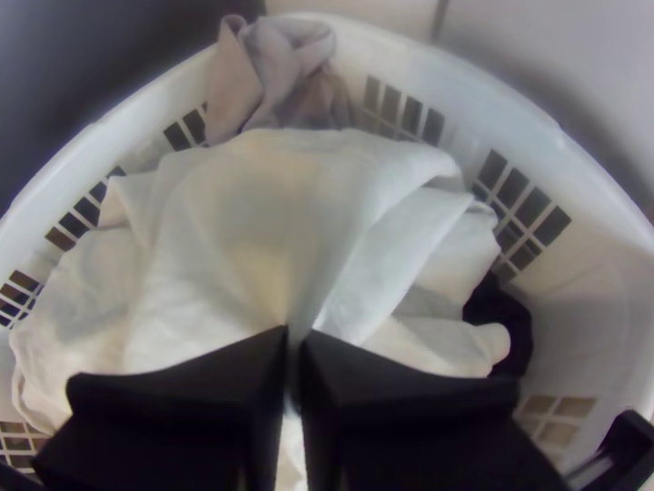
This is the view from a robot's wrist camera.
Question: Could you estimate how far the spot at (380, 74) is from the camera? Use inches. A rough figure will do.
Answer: 9 inches.

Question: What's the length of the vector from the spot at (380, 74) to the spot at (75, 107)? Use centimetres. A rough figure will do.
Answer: 30 centimetres.

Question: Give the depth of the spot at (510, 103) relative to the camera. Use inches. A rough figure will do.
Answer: 7 inches.

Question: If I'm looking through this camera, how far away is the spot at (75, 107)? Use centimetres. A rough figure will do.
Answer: 22 centimetres.

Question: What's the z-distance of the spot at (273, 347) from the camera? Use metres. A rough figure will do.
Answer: 0.08 metres.

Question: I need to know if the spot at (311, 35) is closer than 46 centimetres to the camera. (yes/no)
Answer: Yes.

